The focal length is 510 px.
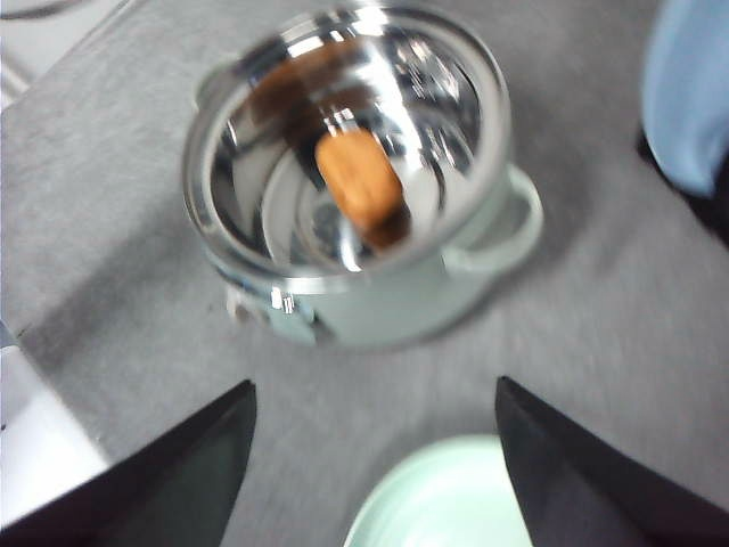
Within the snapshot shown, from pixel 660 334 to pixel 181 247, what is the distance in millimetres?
439

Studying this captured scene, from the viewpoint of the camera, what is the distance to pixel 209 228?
362mm

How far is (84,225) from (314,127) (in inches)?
12.18

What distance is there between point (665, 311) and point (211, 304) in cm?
38.6

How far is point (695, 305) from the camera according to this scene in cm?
38.4

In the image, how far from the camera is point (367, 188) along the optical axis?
0.384 meters

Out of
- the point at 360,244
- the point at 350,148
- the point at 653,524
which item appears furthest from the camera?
the point at 360,244

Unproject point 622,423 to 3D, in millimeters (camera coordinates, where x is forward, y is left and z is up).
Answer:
(363, -174, -106)

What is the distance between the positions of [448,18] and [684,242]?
0.249 m

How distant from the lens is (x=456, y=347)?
0.414 m

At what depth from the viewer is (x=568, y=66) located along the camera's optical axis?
0.505 meters

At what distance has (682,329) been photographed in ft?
1.243

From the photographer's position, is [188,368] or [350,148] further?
[188,368]

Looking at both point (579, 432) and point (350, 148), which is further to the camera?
point (350, 148)

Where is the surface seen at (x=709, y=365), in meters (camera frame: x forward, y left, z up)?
(0.365, -0.236, -0.066)

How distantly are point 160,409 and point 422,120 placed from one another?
0.337m

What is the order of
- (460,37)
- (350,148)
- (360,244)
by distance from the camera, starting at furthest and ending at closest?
(360,244) → (350,148) → (460,37)

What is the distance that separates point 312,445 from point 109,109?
0.505 meters

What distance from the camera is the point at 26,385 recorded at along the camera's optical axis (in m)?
0.503

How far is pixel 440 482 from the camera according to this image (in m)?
0.362

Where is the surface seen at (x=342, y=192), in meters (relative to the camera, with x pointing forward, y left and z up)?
(0.394, 0.025, 0.061)

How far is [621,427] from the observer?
362 mm

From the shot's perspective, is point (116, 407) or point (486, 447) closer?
point (486, 447)
